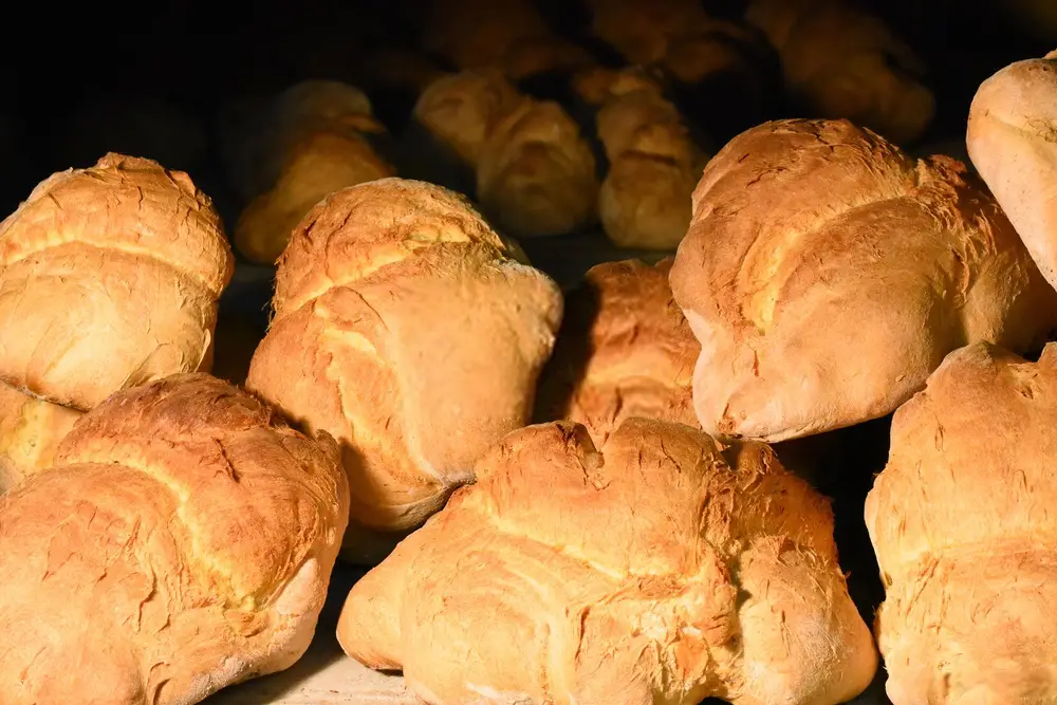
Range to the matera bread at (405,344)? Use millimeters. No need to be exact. The matera bread at (405,344) sits about 1125 mm away.
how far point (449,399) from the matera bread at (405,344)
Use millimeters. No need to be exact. I'd say 43 mm.
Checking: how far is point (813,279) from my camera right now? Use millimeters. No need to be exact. 1073 mm or so.
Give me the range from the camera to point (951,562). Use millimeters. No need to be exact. Around 991 mm.
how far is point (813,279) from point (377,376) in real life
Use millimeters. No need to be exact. Close to 273 mm.
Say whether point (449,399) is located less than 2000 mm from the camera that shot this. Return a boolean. True
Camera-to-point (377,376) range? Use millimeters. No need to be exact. Somewhere near 1133 mm.
